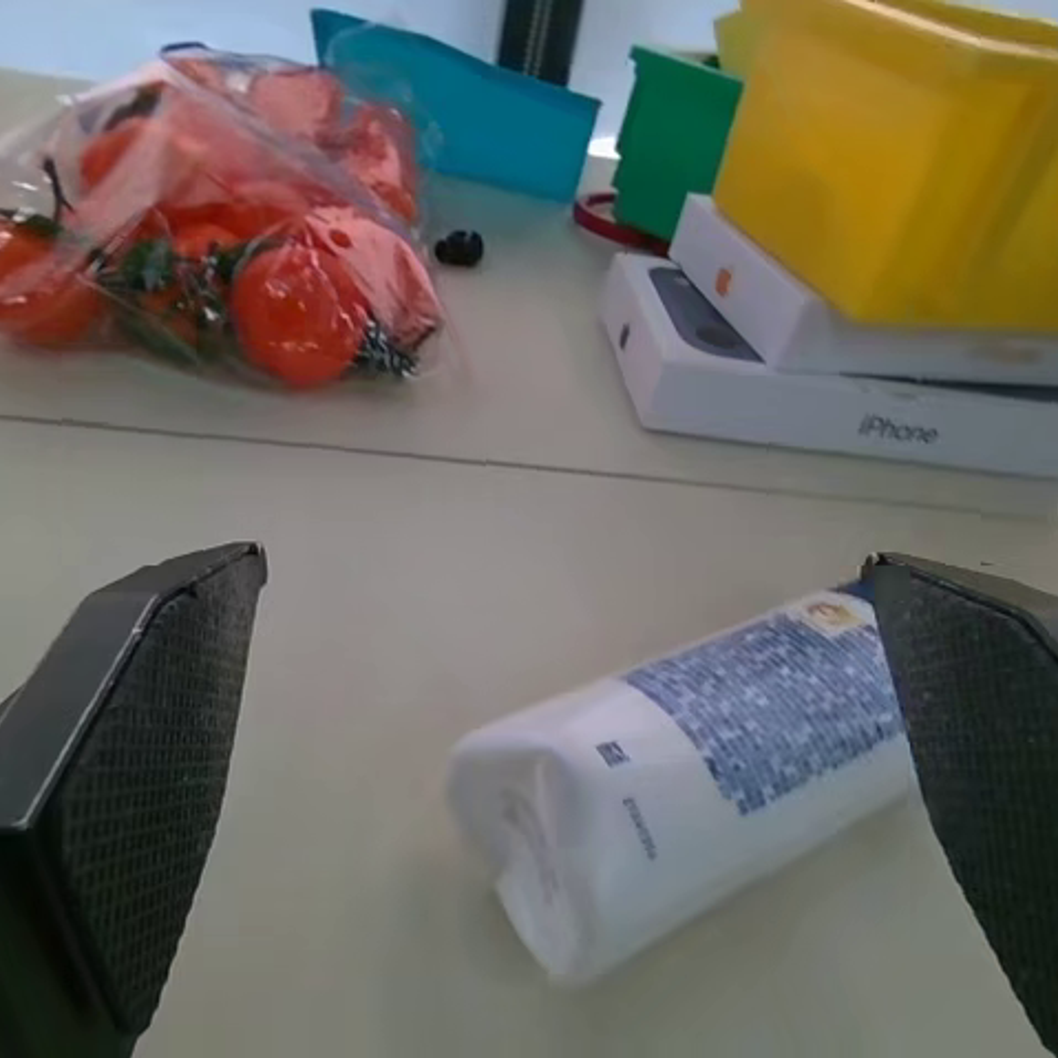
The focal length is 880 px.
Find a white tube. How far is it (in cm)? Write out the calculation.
Location: (630, 800)
Edges: (640, 667), (748, 882)
Span in the image = √((748 − 640)² + (882 − 667)²) = 241 px
Actual span ≈ 4.2 cm
Depth = focal length × actual span ÷ span in the image = 880 × 4.2 ÷ 241 = 15.3 cm
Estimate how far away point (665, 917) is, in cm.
14.5
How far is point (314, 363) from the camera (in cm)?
28.7
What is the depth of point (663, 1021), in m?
0.140
